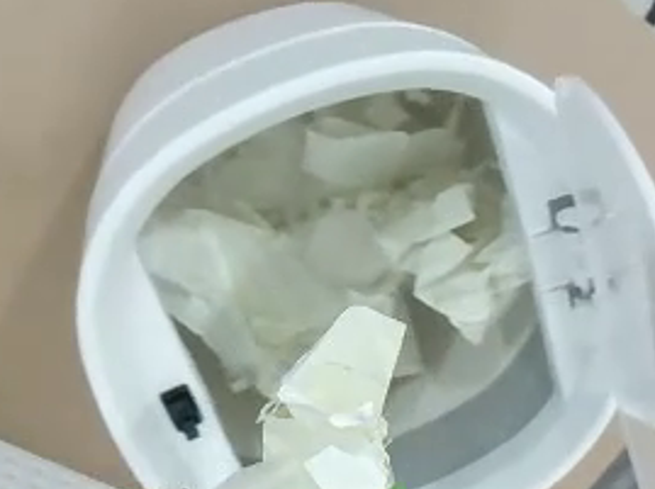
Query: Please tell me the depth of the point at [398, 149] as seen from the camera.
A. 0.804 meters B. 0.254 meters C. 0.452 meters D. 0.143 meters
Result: B
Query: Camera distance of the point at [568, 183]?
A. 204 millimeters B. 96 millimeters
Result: A
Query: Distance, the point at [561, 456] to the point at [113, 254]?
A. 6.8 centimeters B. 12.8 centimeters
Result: B
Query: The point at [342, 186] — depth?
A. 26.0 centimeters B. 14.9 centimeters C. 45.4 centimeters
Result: A
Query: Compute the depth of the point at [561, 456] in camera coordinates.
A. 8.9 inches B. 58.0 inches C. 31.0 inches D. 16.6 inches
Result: A
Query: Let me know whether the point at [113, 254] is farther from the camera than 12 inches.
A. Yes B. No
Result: B
